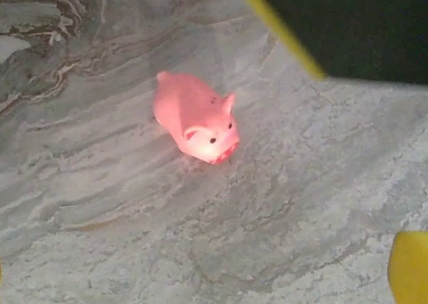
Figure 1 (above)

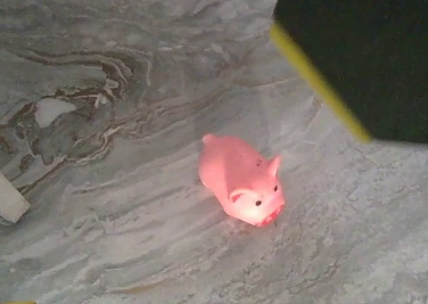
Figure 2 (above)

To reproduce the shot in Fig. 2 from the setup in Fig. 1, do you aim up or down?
up

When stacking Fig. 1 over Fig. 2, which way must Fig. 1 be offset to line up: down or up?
down

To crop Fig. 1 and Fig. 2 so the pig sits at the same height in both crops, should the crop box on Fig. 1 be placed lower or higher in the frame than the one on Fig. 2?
higher

